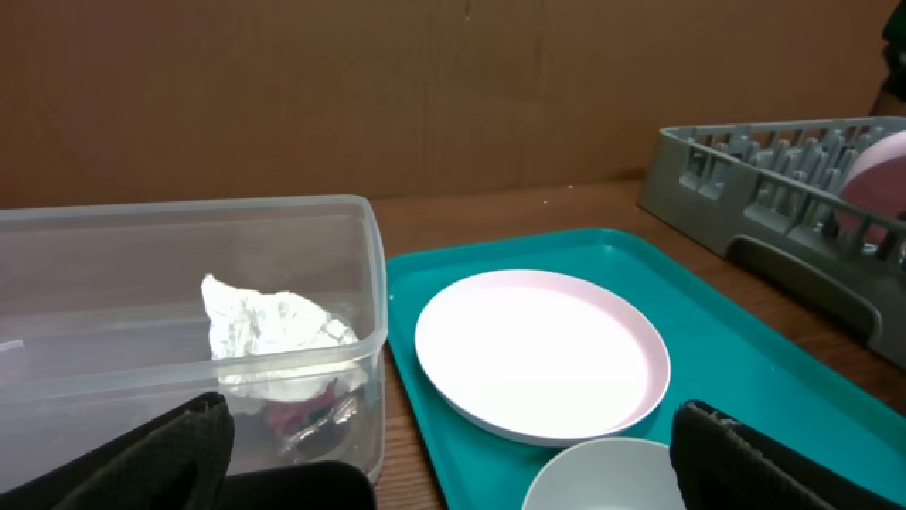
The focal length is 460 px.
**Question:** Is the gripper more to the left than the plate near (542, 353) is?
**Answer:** yes

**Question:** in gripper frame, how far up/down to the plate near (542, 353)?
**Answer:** Shift 153 mm down.

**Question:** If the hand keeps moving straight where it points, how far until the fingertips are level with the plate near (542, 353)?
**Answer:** 218 mm in the pointing direction.

